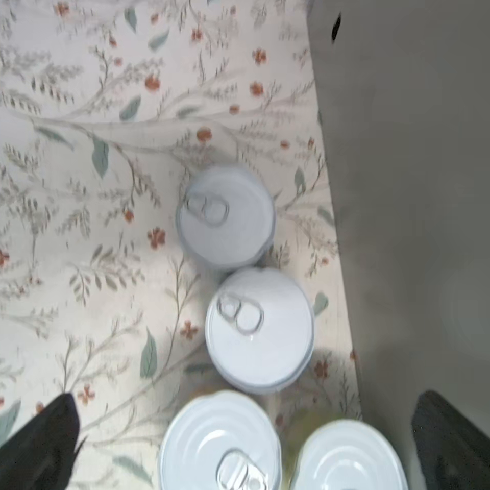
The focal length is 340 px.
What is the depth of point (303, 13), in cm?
39.5
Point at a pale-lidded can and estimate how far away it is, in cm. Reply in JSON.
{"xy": [220, 469], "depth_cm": 20.6}
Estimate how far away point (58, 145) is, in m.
0.318
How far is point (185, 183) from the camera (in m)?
0.320
